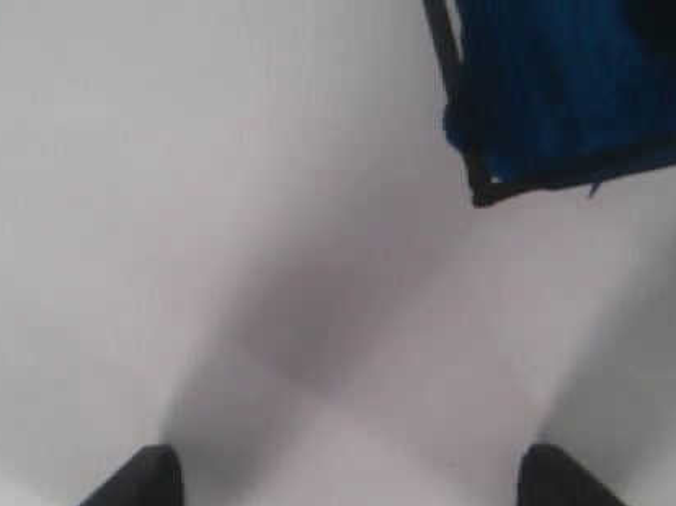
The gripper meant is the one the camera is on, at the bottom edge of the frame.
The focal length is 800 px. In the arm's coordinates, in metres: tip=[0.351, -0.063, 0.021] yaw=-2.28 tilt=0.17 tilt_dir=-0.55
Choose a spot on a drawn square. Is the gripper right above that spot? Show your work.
Drawn square: pixel (587, 67)
Spot straight below the gripper: (349, 500)
Offset right in the image ≈ 0.030 m
Offset up in the image ≈ 0.062 m
Image right, in the arm's axes = (cos(yaw), sin(yaw)) = (cos(-2.28), sin(-2.28)) = (-0.651, -0.759)
Image up, in the arm's axes = (-sin(yaw), cos(yaw)) = (0.759, -0.651)
Move = offset right · image right + offset up · image up = 0.030 · (-0.651, -0.759) + 0.062 · (0.759, -0.651) = (0.028, -0.063) m
Target = tip + move = (0.351, -0.063) + (0.028, -0.063) = (0.379, -0.126) m
Distance to move = √(0.028² + (-0.063)²) = 0.069 m
Lined up (within 0.02 m)? 0.069 ≥ 0.02, so no
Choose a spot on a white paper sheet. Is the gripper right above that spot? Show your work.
White paper sheet: pixel (66, 180)
Spot straight below the gripper: (349, 500)
Offset right in the image ≈ -0.040 m
Offset up in the image ≈ 0.047 m
Image right, in the arm's axes = (cos(yaw), sin(yaw)) = (cos(-2.28), sin(-2.28)) = (-0.651, -0.759)
Image up, in the arm's axes = (-sin(yaw), cos(yaw)) = (0.759, -0.651)
Move = offset right · image right + offset up · image up = -0.040 · (-0.651, -0.759) + 0.047 · (0.759, -0.651) = (0.062, 0.000) m
Target = tip + move = (0.351, -0.063) + (0.062, 0.000) = (0.413, -0.063) m
Distance to move = √(0.062² + 0.000²) = 0.062 m
Lined up (within 0.02 m)? 0.062 ≥ 0.02, so no
